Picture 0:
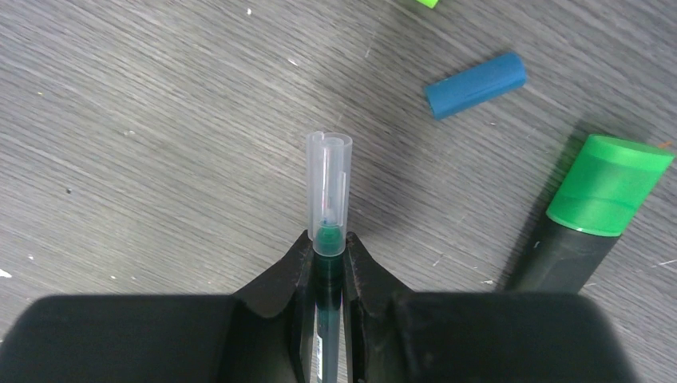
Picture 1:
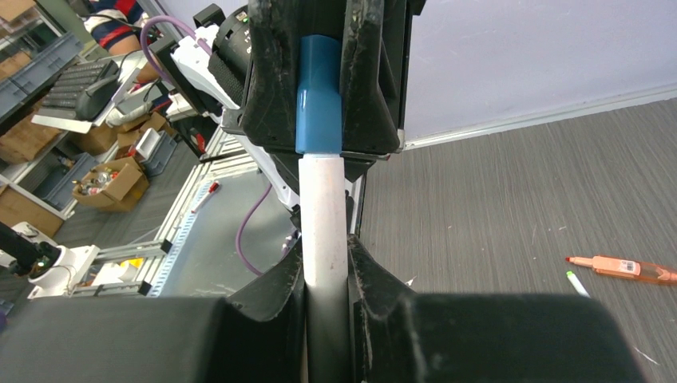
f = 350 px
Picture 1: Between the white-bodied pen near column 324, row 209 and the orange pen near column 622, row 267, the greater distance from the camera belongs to the orange pen.
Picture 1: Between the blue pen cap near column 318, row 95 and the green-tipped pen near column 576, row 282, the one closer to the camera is the blue pen cap.
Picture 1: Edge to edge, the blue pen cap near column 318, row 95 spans 1.3 cm.
